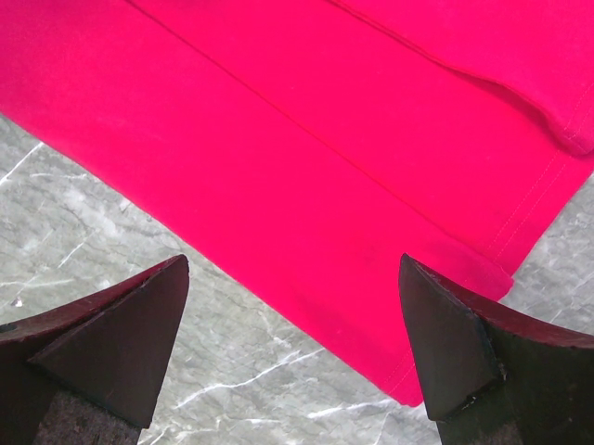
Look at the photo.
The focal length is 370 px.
I'd like the distance from the camera to pixel (368, 156). (Unit: cm) 22.8 cm
I'd like the distance from the camera to pixel (399, 349). (Unit: cm) 23.5 cm
I'd like the distance from the camera to pixel (119, 231). (Unit: cm) 26.4 cm
I'd like the distance from the camera to pixel (370, 238). (Unit: cm) 23.1 cm
